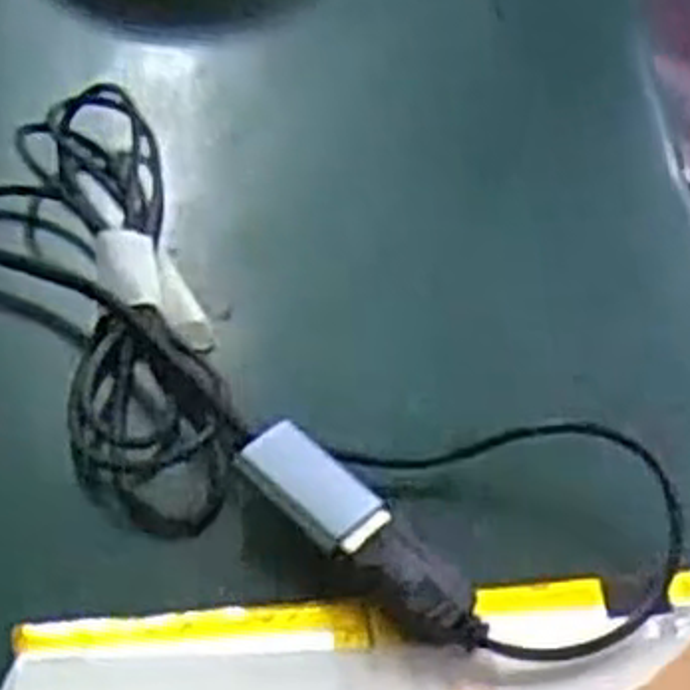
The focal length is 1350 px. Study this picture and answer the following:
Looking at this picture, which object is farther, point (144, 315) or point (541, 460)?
point (541, 460)

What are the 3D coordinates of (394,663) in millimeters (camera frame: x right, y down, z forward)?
(9, 58, 248)

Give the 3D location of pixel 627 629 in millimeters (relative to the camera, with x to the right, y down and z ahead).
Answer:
(53, 53, 252)

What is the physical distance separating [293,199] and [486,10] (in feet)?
0.660

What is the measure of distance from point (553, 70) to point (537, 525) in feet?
1.019

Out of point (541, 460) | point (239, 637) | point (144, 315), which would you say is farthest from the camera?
point (541, 460)

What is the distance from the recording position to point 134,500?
266mm

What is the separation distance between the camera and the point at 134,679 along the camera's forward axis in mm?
244

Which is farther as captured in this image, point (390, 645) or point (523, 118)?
point (523, 118)

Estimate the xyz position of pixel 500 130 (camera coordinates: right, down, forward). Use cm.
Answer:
(9.8, -13.6, 85.3)

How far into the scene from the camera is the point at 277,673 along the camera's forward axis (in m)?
0.246

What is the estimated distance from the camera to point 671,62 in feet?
2.347

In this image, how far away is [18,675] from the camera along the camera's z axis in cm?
24.4

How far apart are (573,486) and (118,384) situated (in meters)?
0.684

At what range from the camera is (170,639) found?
0.814ft

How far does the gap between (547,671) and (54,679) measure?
0.089 metres

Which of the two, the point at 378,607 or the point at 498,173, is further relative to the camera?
the point at 498,173

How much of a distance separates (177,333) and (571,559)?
68.4 centimetres

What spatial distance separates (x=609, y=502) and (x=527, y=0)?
36.4cm

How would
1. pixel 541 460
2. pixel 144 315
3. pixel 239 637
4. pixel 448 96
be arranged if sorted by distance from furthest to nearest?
pixel 541 460, pixel 448 96, pixel 144 315, pixel 239 637

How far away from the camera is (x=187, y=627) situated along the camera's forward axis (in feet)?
0.818

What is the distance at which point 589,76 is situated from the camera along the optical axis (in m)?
0.808

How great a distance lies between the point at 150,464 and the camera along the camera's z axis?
0.878ft
